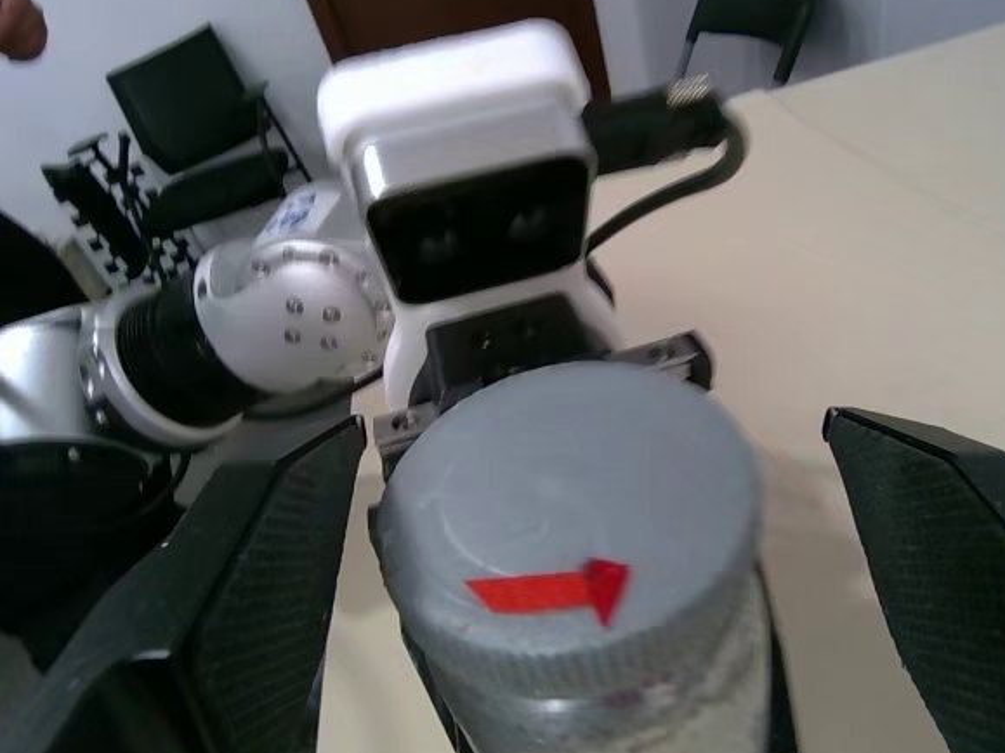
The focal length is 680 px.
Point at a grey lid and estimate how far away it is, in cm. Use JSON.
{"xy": [568, 464], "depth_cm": 8.7}
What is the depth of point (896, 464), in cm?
8.5
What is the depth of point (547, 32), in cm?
12.0
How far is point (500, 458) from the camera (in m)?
0.09
